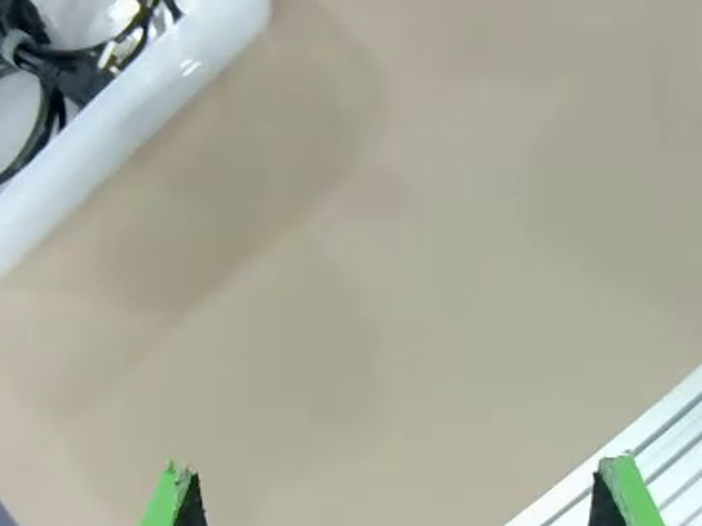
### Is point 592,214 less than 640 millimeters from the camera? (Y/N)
Y

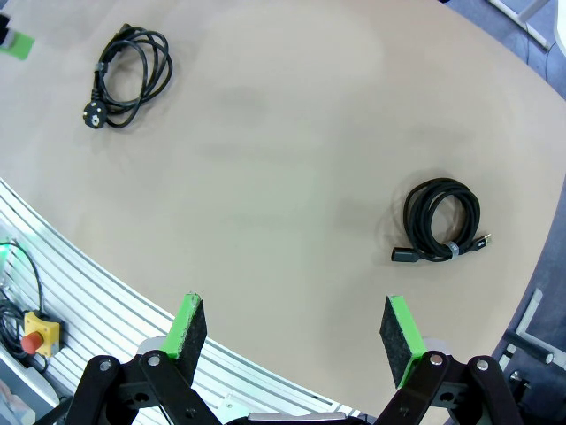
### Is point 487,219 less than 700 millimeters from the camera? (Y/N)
Y

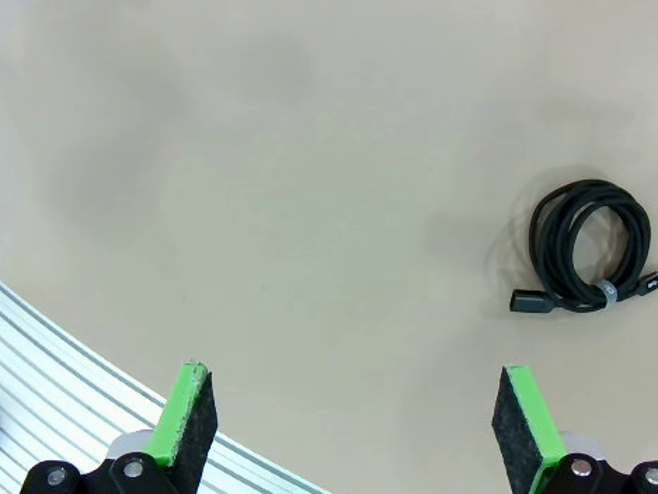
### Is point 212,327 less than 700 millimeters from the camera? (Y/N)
Y

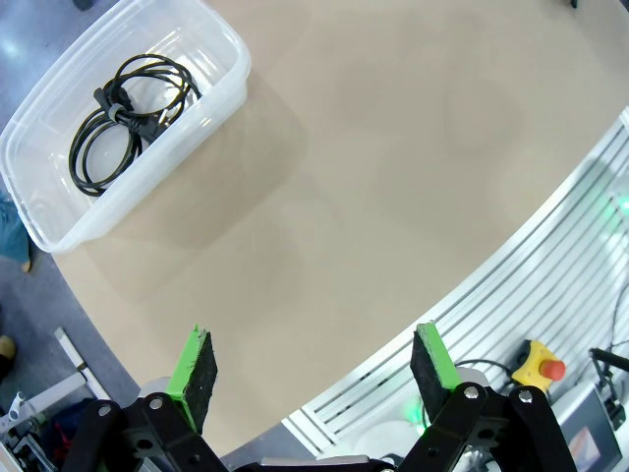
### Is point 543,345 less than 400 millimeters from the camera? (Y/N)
N

